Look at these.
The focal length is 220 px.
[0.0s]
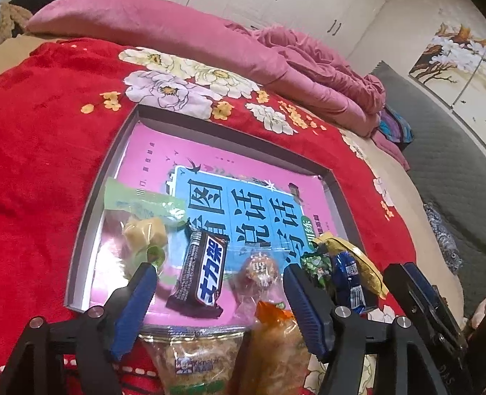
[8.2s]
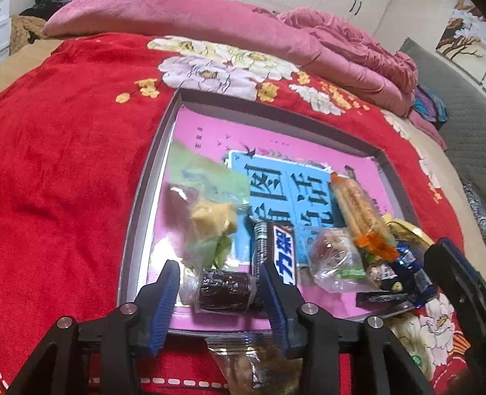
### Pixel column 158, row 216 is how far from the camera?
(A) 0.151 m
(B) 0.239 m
(A)

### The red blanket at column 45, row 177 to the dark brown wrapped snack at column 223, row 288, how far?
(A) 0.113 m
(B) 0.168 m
(B)

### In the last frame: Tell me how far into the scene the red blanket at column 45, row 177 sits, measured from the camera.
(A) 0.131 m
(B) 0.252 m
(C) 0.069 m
(A)

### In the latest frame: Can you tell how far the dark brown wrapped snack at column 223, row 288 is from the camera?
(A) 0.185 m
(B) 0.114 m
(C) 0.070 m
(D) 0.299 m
(B)

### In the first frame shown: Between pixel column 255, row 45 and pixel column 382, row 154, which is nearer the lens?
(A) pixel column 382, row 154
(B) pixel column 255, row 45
(B)

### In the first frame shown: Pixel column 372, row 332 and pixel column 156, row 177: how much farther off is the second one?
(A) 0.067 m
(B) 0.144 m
(B)

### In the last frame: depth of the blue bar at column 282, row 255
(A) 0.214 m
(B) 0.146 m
(B)

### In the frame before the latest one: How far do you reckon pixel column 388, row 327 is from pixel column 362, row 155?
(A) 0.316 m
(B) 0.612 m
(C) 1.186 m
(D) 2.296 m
(B)

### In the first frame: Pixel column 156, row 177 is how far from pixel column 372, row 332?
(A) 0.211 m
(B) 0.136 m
(A)

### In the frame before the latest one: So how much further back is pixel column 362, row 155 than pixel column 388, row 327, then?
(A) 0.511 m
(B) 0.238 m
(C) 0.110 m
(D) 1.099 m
(A)

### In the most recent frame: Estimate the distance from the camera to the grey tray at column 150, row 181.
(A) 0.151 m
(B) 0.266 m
(A)

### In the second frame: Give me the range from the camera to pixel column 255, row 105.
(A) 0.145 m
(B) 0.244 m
(B)

